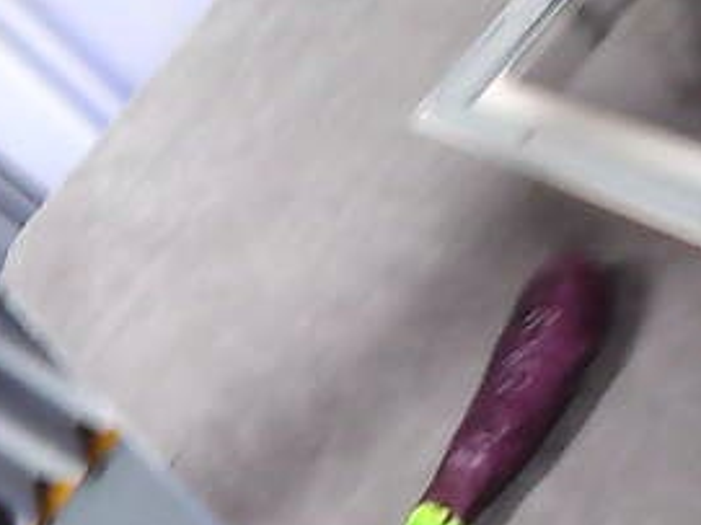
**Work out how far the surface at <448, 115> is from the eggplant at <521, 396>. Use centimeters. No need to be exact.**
About 19 cm, straight-line.

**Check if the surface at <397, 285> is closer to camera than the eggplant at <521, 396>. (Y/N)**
N

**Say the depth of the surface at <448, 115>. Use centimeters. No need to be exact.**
Close to 66 cm.

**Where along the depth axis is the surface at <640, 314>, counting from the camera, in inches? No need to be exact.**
I'd estimate 23 in.

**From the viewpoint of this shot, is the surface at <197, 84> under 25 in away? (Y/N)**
N

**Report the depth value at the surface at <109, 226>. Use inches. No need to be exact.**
About 34 in.

